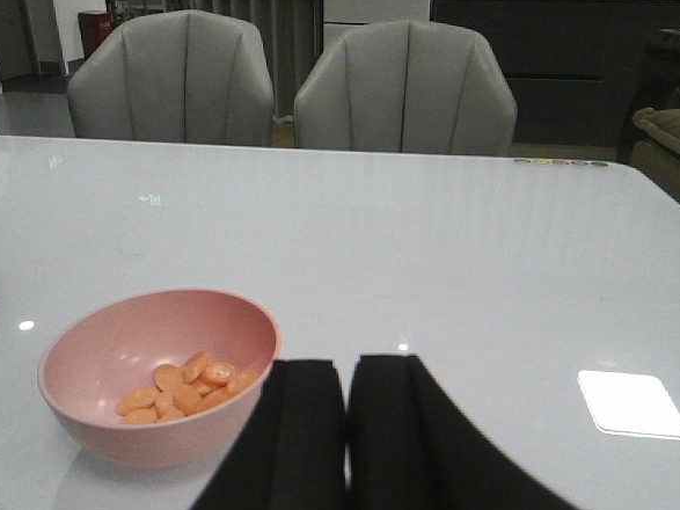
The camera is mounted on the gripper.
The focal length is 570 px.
The distance separating the ham located at (x=185, y=387) and the bowl located at (x=139, y=437) is roughly 8.5 cm.
Along the camera's viewing axis, the bowl located at (x=139, y=437) is 28.0 cm out.
The real-world distance between the surface at (x=268, y=220) and the surface at (x=224, y=48) is approximately 79.8 cm.
The surface at (x=268, y=220) sits deeper in the scene than the ham located at (x=185, y=387), by 28.3 cm.
